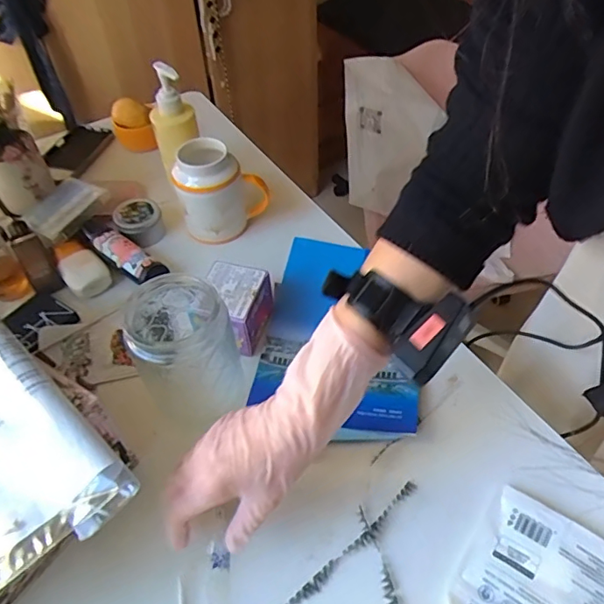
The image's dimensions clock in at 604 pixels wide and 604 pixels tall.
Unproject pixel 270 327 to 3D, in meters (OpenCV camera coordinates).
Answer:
(-0.036, 0.029, 0.599)

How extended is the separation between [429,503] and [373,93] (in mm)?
829

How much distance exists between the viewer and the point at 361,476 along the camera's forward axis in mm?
486

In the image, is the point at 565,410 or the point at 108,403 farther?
the point at 565,410

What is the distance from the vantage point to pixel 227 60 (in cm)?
130.5

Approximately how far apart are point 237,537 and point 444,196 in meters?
0.30

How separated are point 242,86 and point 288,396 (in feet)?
3.90

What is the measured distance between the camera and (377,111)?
3.321 ft

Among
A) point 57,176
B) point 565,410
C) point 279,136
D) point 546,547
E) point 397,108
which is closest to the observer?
point 546,547

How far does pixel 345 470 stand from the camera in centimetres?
49.1

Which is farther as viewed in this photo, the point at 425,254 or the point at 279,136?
the point at 279,136

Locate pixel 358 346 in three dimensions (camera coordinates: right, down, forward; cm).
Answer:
(4.2, 3.3, 38.3)

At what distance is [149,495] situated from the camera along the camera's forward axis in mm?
493

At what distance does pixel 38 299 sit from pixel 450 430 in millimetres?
487

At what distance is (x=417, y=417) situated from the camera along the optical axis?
1.694ft

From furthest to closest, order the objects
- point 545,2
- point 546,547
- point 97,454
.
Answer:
point 546,547 > point 97,454 > point 545,2

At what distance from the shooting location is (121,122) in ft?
2.66

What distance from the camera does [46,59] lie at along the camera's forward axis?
107.1cm

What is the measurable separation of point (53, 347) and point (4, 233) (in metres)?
0.18

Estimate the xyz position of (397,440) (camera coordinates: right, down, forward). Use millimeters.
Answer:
(94, 135, 504)

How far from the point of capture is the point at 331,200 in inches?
71.05

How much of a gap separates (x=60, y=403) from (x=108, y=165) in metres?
0.53
